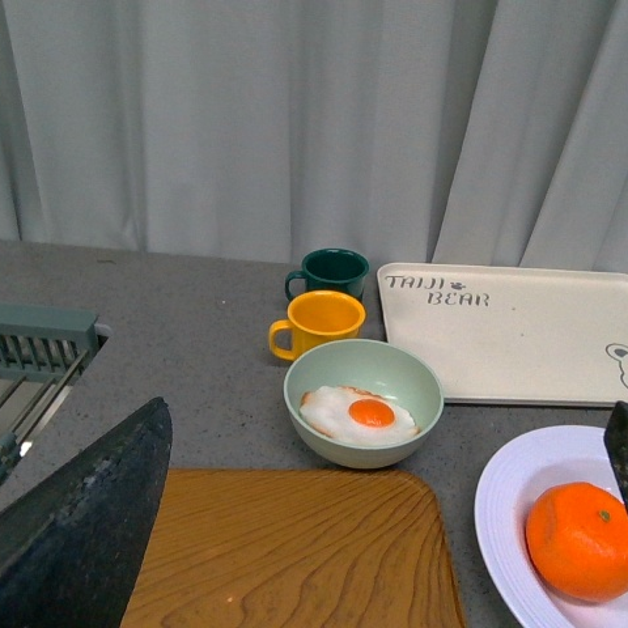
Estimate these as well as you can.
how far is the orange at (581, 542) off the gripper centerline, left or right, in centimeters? Roughly 14.6 cm to the right.
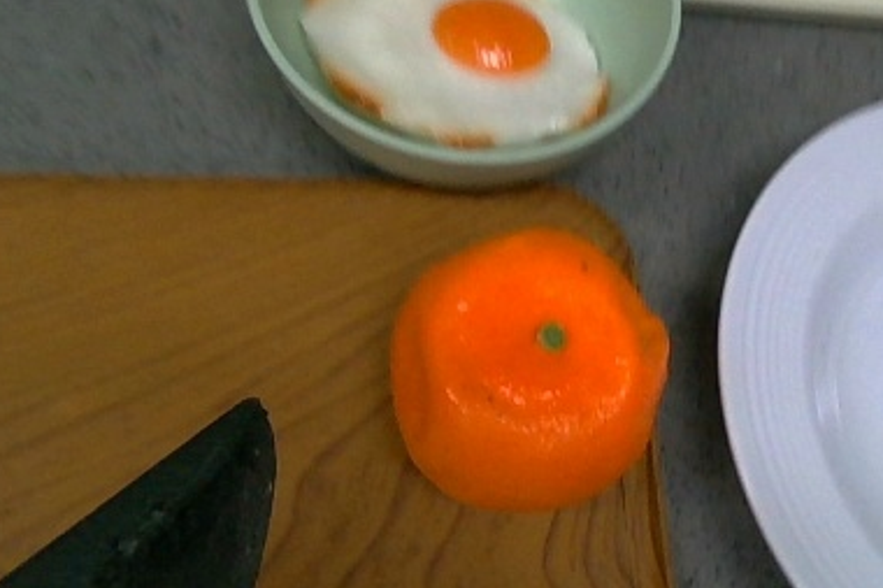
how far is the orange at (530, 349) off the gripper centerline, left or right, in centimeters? Roughly 1.9 cm to the left.
